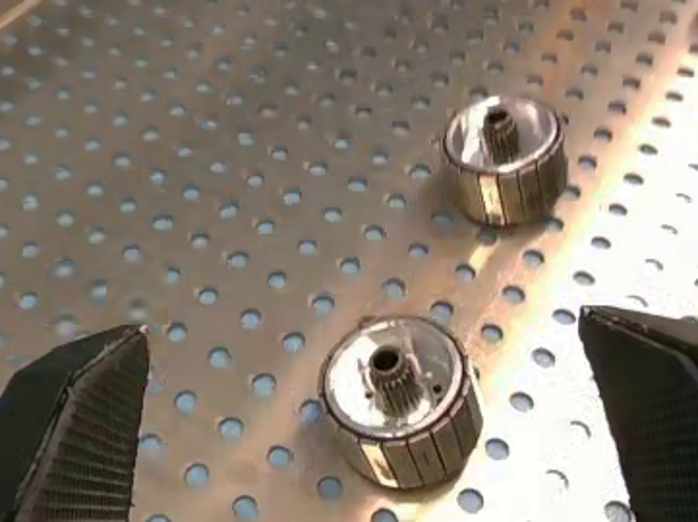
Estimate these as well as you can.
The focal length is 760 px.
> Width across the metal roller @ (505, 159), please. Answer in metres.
0.035 metres
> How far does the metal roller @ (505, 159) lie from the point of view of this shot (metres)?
0.228 metres
